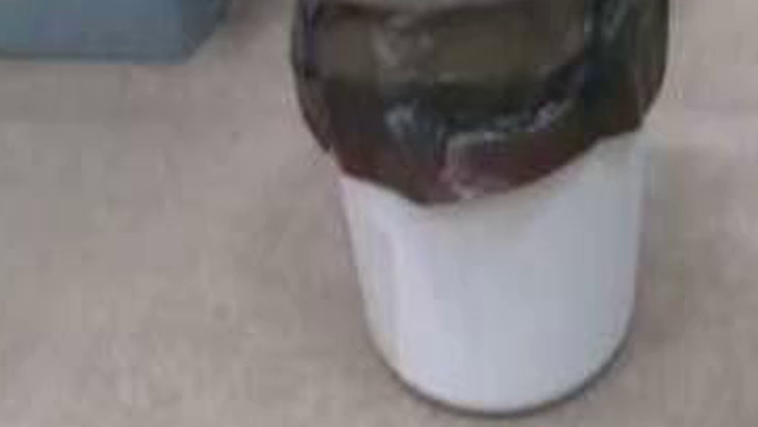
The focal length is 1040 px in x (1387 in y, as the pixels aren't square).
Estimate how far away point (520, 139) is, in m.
0.59
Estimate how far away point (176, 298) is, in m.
0.81
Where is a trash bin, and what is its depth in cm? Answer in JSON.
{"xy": [482, 36], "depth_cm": 57.3}
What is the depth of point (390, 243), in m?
0.66
